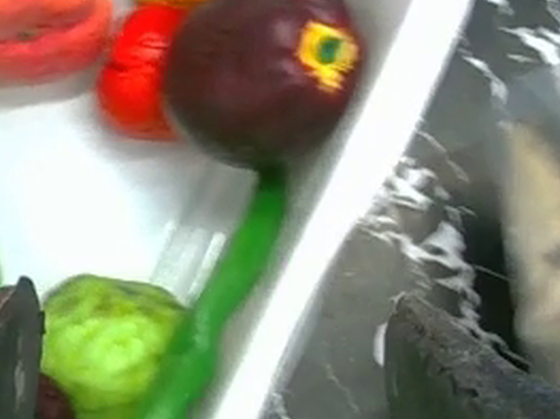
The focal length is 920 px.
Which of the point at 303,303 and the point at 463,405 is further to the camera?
the point at 303,303

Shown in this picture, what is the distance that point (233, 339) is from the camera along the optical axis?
331mm

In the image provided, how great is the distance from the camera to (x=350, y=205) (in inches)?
11.38

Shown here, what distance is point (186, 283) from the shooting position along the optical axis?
16.40 inches

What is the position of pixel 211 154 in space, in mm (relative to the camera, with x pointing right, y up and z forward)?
(-27, 21, 354)

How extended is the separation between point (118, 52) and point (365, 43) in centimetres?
10.9

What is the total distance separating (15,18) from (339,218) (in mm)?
169

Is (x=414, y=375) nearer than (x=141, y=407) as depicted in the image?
Yes

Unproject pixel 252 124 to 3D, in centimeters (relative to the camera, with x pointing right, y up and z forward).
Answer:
(-1.0, 3.1, 33.1)

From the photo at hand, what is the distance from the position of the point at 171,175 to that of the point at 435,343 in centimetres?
31.8

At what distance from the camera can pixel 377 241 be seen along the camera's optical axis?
0.437m

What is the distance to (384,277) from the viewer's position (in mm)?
434

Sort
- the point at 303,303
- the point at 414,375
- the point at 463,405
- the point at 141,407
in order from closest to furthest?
1. the point at 463,405
2. the point at 414,375
3. the point at 303,303
4. the point at 141,407

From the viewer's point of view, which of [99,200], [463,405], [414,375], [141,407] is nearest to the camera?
[463,405]

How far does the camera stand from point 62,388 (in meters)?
0.328

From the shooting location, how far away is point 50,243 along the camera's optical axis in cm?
41.3

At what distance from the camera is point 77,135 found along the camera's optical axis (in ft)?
1.397

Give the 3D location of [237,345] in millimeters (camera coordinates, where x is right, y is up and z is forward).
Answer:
(-14, -45, 302)

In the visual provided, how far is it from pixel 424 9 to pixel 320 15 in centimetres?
3.9

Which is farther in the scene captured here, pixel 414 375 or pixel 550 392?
pixel 414 375

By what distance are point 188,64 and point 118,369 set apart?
115 mm

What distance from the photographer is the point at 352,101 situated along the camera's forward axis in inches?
13.04

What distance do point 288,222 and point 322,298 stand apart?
0.074 meters
